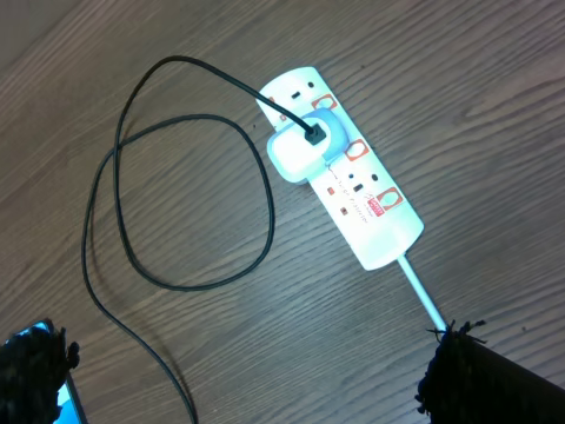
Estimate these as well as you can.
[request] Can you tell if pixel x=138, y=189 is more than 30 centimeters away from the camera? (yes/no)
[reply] Yes.
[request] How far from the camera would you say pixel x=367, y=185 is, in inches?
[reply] Somewhere near 14.0 inches.
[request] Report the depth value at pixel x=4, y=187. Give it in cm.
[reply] 48.2 centimeters, roughly.
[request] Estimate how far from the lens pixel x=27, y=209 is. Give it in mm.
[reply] It's 472 millimeters away.
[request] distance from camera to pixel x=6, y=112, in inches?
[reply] It's roughly 19.2 inches from the lens.
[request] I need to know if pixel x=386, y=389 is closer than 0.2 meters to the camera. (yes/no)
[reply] No.
